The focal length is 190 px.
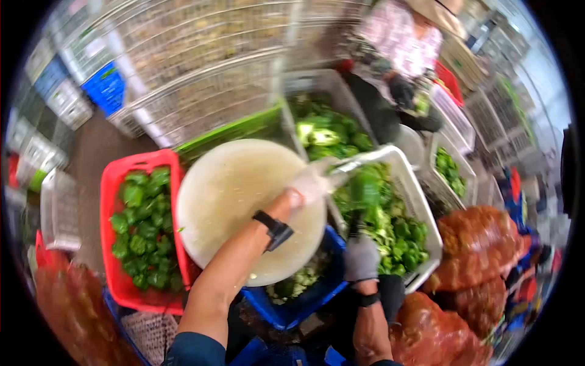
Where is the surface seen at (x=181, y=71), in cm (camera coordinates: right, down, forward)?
(-28.1, -25.6, 37.0)

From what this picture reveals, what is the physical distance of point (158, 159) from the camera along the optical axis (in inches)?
22.22

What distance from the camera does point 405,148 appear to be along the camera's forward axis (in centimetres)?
91.6

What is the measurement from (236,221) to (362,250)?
0.370 meters

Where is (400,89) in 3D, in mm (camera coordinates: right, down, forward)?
(378, -282, 521)

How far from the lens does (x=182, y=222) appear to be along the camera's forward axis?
19.67 inches

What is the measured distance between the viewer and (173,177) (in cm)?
55.6

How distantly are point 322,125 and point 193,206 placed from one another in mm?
552

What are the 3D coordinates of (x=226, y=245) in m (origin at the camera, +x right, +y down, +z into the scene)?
(-0.108, 0.123, 0.283)

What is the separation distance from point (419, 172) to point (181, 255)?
1.141 m

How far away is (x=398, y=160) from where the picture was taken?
0.717 m

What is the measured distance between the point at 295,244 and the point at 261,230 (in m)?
0.253

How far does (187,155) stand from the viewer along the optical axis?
27.19 inches

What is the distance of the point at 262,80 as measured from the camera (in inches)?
22.44

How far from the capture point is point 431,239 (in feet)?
2.025

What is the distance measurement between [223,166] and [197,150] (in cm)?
23.4

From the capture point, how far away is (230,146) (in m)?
0.610
